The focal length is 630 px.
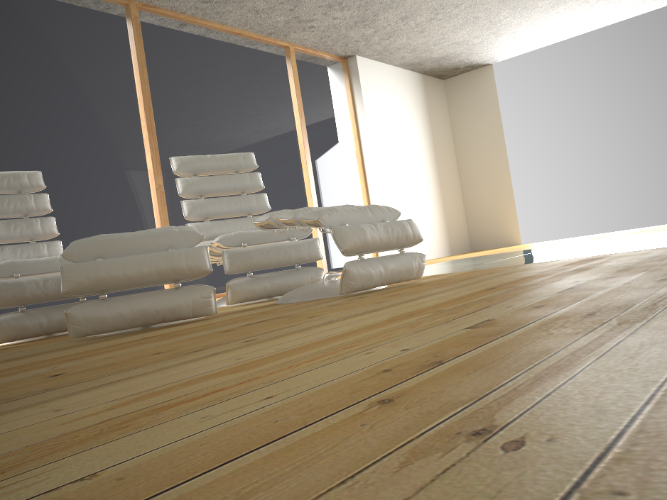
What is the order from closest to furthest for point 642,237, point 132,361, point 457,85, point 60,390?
point 60,390
point 132,361
point 642,237
point 457,85

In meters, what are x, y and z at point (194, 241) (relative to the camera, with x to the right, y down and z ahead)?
(-0.58, -0.04, 2.64)

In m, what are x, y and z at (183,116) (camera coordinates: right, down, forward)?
(-1.25, -1.12, 5.26)

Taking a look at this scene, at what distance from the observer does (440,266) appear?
4.69 meters

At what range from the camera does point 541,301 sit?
1.37 metres

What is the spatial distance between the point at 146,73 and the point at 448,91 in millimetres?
4949

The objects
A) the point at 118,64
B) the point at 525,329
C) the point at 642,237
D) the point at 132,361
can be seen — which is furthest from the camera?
the point at 118,64

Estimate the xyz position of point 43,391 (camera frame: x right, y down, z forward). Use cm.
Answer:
(-53, 26, 117)

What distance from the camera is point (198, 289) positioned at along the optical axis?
99.8 inches

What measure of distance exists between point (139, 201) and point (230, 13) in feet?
6.31

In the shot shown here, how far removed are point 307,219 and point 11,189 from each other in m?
2.02

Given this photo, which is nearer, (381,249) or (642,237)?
(381,249)

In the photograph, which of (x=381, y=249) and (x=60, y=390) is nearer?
(x=60, y=390)

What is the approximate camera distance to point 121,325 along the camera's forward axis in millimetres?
2438

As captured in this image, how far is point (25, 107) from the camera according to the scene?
166 inches

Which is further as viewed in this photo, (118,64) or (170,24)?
(170,24)

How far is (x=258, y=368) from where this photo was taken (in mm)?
1039

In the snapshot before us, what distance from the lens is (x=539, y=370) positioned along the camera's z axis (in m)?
0.70

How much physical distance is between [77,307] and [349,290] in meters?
1.06

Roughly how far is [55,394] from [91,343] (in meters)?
1.17

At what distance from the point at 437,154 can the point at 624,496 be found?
8.23m

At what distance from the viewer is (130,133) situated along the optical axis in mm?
4833

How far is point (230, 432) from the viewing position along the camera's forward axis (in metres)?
0.64
